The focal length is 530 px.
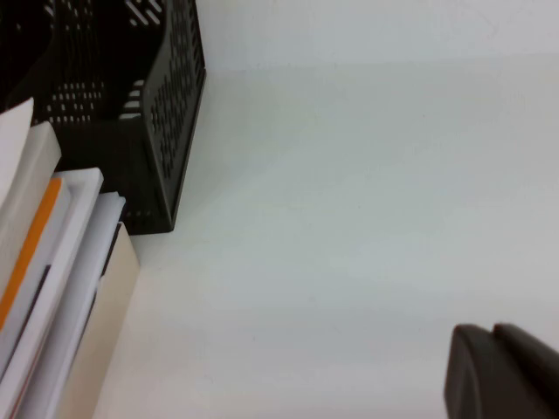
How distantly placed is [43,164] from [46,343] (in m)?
0.101

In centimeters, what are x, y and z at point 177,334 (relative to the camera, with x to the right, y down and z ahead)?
(-5.9, 6.8, 31.6)

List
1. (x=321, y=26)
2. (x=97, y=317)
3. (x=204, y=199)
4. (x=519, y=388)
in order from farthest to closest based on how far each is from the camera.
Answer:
(x=321, y=26) > (x=204, y=199) > (x=97, y=317) > (x=519, y=388)

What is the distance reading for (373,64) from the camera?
22.69 inches

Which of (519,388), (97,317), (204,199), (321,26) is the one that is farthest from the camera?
(321,26)

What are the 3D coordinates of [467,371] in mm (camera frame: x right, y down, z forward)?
(37, 29, 103)

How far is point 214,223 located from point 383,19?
1.013 feet

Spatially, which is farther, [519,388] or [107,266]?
[107,266]

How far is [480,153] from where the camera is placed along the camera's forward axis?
44.0 cm

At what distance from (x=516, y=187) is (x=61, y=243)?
32.1cm

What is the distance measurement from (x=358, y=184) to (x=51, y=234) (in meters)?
0.229

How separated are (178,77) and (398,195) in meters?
0.203

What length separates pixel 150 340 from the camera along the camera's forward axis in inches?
12.35

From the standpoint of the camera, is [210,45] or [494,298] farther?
[210,45]

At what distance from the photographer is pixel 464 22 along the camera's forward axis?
1.821 ft

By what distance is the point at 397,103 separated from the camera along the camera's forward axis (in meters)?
0.510

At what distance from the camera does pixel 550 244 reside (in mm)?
356

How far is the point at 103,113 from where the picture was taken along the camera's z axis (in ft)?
1.704

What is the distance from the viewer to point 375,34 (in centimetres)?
56.3

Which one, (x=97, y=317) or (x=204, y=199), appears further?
(x=204, y=199)

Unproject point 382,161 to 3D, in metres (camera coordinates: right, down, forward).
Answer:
(0.086, -0.049, 0.438)

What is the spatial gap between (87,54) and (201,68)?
11.1 cm

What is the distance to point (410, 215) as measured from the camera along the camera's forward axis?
0.386m
